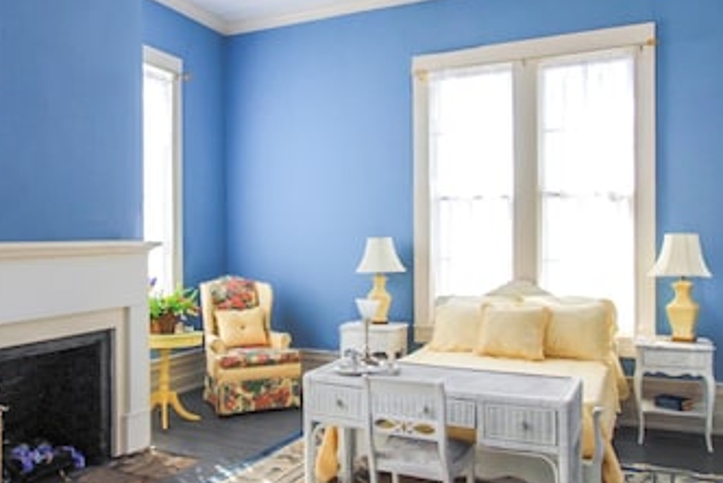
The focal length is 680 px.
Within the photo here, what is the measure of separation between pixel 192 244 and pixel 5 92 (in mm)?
2856

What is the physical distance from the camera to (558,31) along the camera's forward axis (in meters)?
5.52

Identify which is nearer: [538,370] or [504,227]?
[538,370]

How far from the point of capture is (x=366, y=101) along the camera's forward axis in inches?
241

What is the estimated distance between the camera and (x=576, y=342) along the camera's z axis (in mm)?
4662

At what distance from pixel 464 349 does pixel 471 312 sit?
0.28 meters

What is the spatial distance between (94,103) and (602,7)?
3819 mm

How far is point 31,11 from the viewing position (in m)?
3.50

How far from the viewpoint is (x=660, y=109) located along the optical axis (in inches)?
208

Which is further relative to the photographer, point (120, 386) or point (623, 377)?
point (623, 377)

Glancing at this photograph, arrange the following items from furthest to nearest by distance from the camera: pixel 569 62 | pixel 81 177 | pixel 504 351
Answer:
pixel 569 62 → pixel 504 351 → pixel 81 177

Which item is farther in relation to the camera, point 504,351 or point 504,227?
point 504,227

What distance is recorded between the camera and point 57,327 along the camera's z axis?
362 cm

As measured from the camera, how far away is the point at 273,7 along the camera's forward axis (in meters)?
6.18

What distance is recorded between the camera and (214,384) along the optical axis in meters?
5.30

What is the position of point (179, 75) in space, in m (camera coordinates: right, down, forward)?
(-1.61, -1.47, 5.85)

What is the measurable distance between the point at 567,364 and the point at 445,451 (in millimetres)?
1834

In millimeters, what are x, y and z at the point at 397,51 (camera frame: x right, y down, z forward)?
(290, -1654, 6012)

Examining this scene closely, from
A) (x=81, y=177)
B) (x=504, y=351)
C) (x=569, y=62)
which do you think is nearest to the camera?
(x=81, y=177)

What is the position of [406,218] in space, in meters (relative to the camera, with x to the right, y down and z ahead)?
(0.37, -0.20, 6.00)

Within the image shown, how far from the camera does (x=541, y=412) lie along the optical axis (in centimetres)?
289

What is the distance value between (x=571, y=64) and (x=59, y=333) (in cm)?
421

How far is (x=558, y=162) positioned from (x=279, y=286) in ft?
8.74
